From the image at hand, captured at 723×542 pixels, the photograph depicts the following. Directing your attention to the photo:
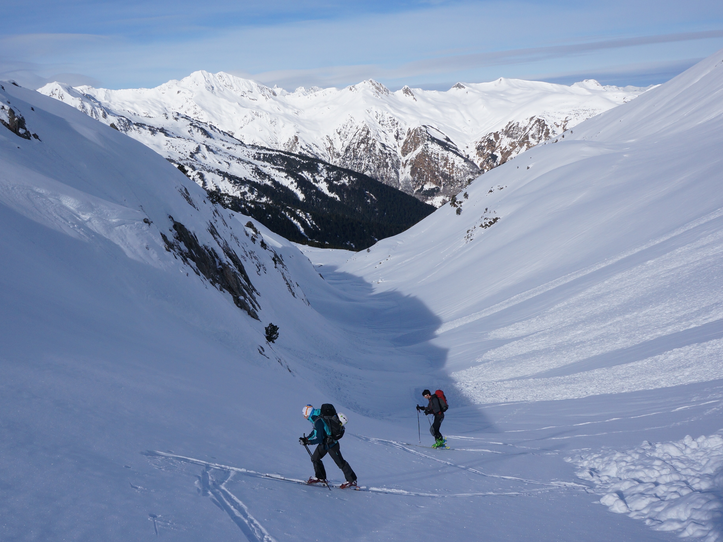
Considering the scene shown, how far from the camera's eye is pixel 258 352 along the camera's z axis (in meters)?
21.1

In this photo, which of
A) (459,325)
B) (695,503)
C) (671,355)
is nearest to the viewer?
(695,503)

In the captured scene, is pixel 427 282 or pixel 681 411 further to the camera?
pixel 427 282

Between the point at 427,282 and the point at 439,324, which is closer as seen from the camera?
the point at 439,324

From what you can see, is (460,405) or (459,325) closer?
(460,405)

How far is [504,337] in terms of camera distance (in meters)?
27.1

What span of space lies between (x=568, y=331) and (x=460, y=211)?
3927 centimetres

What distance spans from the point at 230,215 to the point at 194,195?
10484 millimetres

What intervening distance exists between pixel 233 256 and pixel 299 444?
71.0 ft

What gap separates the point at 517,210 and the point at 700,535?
140 ft

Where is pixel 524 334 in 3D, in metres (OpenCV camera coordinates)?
(8.19, 3.23, 26.32)

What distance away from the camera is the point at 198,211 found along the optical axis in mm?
30901

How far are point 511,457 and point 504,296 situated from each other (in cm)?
1975

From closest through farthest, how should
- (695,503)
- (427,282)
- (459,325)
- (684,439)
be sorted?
(695,503) → (684,439) → (459,325) → (427,282)

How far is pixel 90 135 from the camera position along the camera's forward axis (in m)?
27.6

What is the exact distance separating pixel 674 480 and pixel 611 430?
4.48 metres

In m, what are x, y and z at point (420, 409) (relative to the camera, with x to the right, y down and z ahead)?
(1.64, 3.91, 14.39)

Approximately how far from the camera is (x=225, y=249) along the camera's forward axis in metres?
30.6

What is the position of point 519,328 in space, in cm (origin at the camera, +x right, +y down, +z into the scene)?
(816, 299, 2695)

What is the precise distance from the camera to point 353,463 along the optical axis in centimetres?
1095

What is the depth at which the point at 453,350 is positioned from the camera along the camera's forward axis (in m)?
29.0

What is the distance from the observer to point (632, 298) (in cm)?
2418

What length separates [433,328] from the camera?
35.0 m
